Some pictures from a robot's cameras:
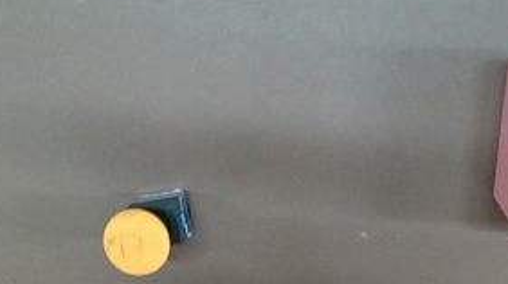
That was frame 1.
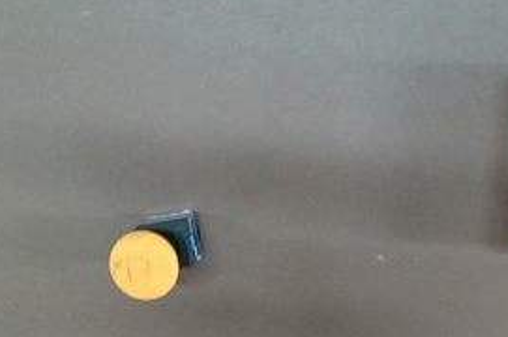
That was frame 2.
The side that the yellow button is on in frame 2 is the left.
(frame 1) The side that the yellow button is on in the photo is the left.
